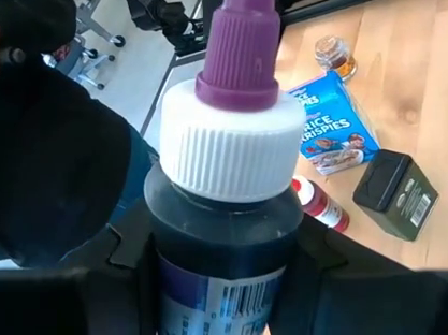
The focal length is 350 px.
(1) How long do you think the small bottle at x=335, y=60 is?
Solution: 6.7 cm
